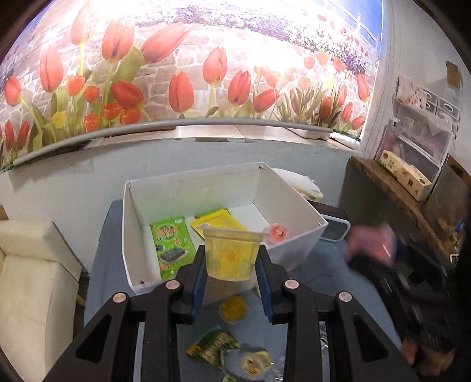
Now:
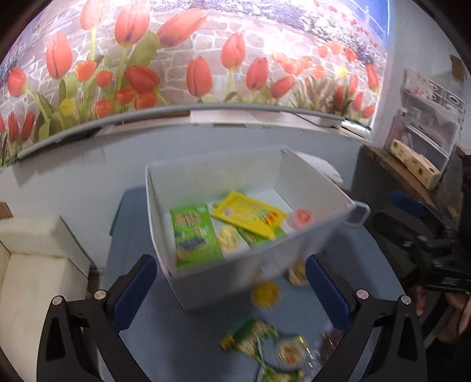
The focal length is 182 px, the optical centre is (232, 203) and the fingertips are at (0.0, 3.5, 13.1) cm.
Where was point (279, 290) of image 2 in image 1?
[247, 304]
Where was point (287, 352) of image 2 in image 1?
[249, 363]
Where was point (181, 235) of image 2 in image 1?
[162, 247]
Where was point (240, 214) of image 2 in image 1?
[216, 228]
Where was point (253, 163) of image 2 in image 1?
[230, 178]
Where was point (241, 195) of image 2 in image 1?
[219, 209]
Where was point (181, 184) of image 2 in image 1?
[160, 199]
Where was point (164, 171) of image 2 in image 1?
[143, 186]
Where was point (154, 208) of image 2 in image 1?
[134, 222]
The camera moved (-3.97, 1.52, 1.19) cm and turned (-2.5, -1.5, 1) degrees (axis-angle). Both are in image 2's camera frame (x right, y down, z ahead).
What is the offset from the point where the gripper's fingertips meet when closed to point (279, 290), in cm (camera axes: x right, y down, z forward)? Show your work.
In image 1: (247, 304)
Lens distortion: too large to triangulate
Depth ≈ 25.4 cm
Right of the camera ≈ 7.4 cm
Down from the camera ≈ 13.7 cm
From the fingertips = (right, down, depth) − fingertips = (7.4, 13.7, 25.4) − (0.0, 3.5, 13.1) = (7.4, 10.2, 12.3) cm
Between the fingers? no
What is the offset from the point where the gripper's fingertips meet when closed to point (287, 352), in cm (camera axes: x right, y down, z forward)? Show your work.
In image 1: (249, 363)
Lens distortion: too large to triangulate
Depth ≈ 16.3 cm
Right of the camera ≈ 7.0 cm
Down from the camera ≈ 18.9 cm
From the fingertips = (right, down, depth) − fingertips = (7.0, 18.9, 16.3) − (0.0, 3.5, 13.1) = (7.0, 15.4, 3.2) cm
Between the fingers? no
